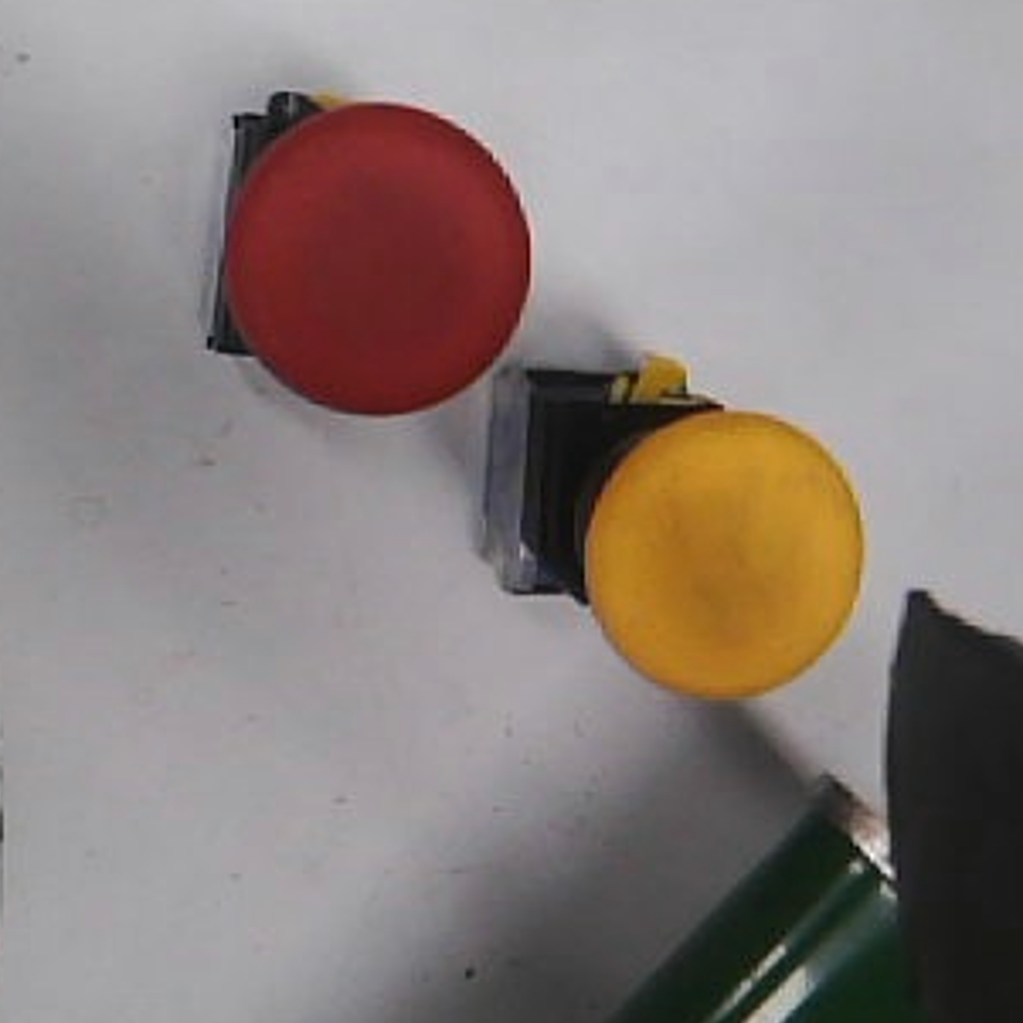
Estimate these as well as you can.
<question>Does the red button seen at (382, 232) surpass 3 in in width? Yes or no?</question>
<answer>No</answer>
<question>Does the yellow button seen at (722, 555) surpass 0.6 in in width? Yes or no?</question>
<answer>Yes</answer>
